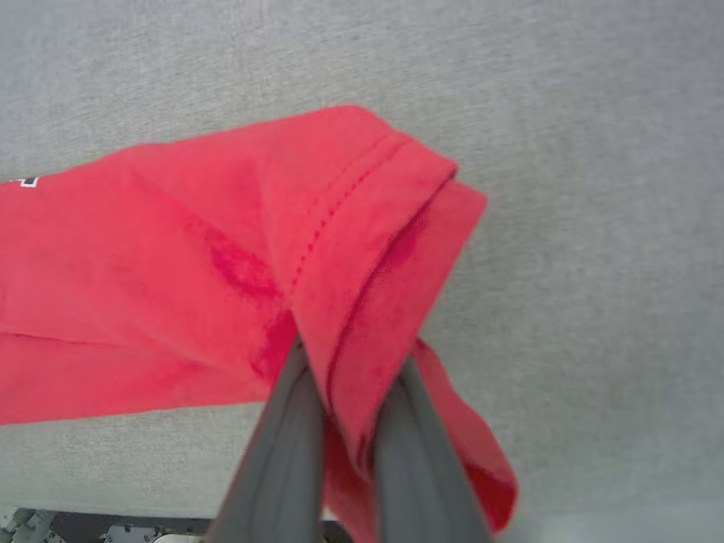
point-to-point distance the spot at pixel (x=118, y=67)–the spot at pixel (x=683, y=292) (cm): 30.0
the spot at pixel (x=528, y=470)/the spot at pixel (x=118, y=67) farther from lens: spot at pixel (x=118, y=67)
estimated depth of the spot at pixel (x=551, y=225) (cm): 16.3
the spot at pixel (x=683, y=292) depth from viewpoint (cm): 15.8
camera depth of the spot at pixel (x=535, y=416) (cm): 16.8
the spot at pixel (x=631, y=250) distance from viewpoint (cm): 16.0
